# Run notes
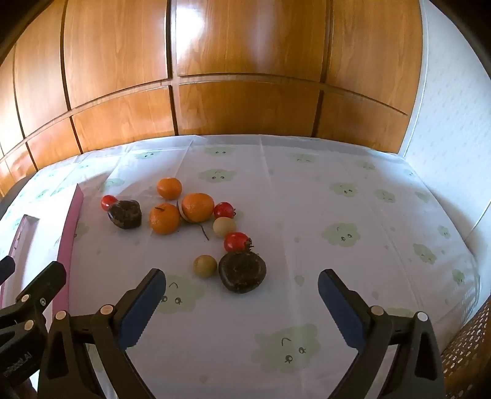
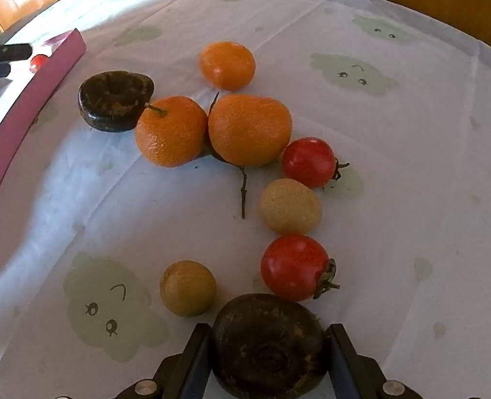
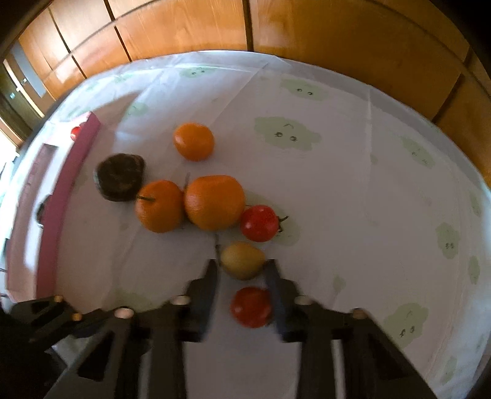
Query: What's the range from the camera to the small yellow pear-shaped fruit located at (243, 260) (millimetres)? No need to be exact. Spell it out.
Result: One hundred six millimetres
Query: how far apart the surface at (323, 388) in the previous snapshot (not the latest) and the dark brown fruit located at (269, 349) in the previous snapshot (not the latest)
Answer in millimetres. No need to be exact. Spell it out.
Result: Thirty-five millimetres
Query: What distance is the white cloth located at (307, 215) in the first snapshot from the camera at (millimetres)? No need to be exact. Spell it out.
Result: Two hundred fifty-eight millimetres
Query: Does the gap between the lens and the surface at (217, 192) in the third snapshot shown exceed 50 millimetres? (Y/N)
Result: Y
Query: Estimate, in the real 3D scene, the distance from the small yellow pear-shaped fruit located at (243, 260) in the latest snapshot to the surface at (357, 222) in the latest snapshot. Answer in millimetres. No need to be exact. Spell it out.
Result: One hundred one millimetres
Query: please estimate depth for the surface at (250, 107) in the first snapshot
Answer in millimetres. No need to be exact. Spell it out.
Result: Four hundred nineteen millimetres
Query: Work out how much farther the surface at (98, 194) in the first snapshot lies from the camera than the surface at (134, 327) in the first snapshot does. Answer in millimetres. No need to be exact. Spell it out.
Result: Two hundred fourteen millimetres
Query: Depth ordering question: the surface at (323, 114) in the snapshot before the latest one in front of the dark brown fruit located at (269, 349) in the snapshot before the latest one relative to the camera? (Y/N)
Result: N
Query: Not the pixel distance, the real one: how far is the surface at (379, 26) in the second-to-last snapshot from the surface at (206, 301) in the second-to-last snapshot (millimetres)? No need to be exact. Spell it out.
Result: Two hundred seventy-nine millimetres
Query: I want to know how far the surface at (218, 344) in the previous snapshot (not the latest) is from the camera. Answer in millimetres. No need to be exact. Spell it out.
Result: Ninety-six millimetres
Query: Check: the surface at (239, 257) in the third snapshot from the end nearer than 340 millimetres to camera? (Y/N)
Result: Y
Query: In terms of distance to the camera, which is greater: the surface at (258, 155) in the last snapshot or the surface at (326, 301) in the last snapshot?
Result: The surface at (258, 155) in the last snapshot
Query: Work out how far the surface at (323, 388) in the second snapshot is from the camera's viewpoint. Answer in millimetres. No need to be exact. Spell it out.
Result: Ninety-nine millimetres
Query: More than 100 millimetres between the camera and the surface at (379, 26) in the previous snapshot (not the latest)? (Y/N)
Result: Y
